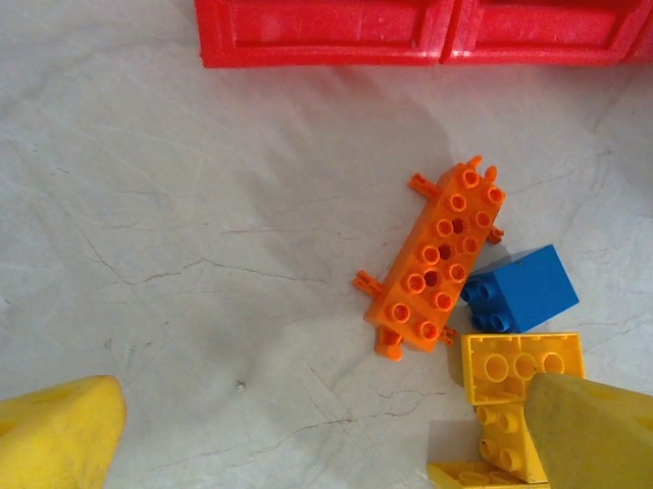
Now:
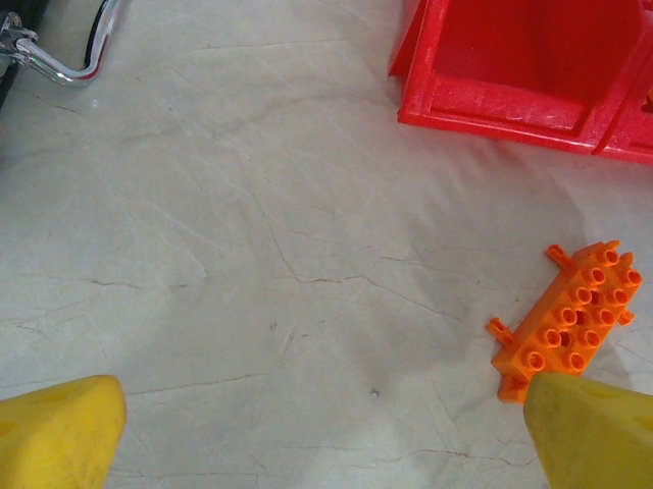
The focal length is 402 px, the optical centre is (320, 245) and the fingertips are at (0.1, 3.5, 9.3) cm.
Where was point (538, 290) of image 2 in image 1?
[405, 228]
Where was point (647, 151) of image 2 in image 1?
[495, 49]
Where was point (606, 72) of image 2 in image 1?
out of view
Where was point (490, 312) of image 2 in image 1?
[355, 264]
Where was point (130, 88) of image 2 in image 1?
out of view
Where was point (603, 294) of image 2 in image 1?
[467, 221]
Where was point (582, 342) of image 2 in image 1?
[447, 279]
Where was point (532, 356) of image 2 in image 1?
[396, 308]
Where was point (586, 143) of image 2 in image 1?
[430, 51]
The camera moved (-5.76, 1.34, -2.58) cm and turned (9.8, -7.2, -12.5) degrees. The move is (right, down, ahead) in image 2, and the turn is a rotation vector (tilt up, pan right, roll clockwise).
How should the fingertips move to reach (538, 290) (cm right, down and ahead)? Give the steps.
In image 1: (405, 228)
Lens distortion: small
With the camera's turn undone = (405, 228) rotated by (-9.8, 7.2, 12.5) degrees = (455, 323)
Parallax in x = 455 - 538 = -83 px
Pixels from centre = 455 - 320 = 135 px
Depth = (focal length · move right - pixels from centre · move ahead) / parallax = (402 · (-5.76) - 135 · (-2.58)) / (-83) = (-2315.52 - (-348.3)) / (-83) = -1967.22 / (-83) = 23.7 cm
Right of the camera ≈ 13.0 cm
Down from the camera ≈ 2.7 cm
Offset = (right, down, depth) - fingertips = (13.0, 2.7, 23.7) - (0.1, 3.5, 9.3) = (12.9, -0.8, 14.4) cm
Between the fingers? no
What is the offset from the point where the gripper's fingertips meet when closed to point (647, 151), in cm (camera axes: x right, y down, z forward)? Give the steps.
In image 1: (495, 49)
Lens distortion: small
With the camera's turn undone = (495, 49) rotated by (-9.8, 7.2, 12.5) degrees = (578, 165)
Parallax in x = 578 - 647 = -69 px
Pixels from centre = 578 - 320 = 258 px
Depth = (focal length · move right - pixels from centre · move ahead) / parallax = (402 · (-5.76) - 258 · (-2.58)) / (-69) = (-2315.52 - (-665.64)) / (-69) = -1649.88 / (-69) = 23.9 cm
Right of the camera ≈ 19.7 cm
Down from the camera ≈ -5.7 cm
Offset = (right, down, depth) - fingertips = (19.7, -5.7, 23.9) - (0.1, 3.5, 9.3) = (19.6, -9.2, 14.6) cm
Between the fingers? no
